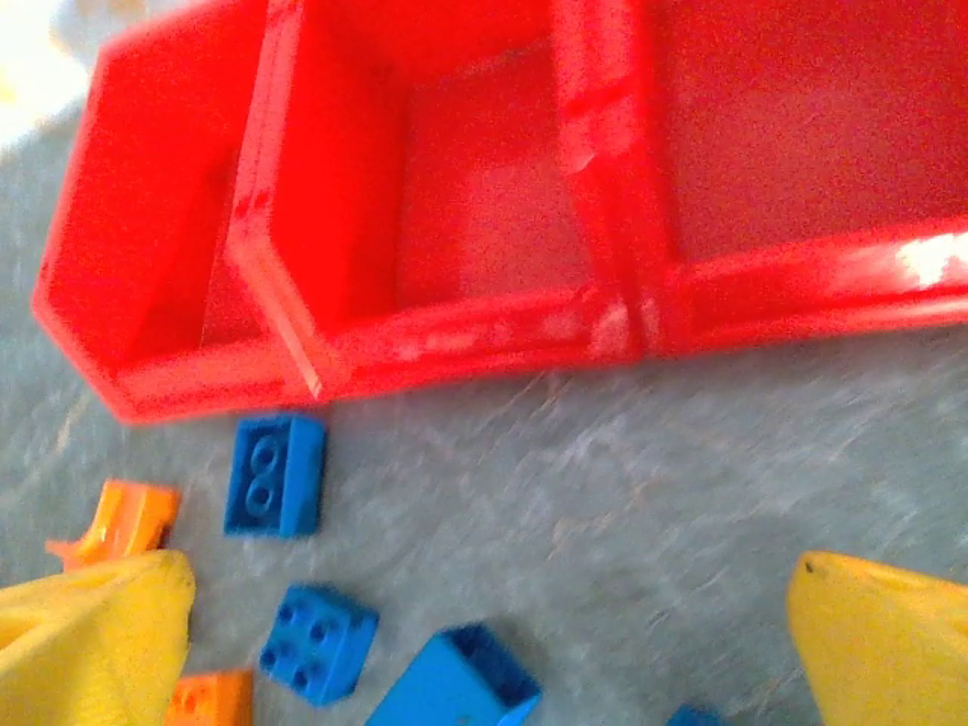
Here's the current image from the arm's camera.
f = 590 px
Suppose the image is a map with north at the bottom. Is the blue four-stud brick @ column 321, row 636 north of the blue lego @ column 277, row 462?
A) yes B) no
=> A) yes
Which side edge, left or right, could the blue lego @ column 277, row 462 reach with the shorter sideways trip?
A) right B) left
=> B) left
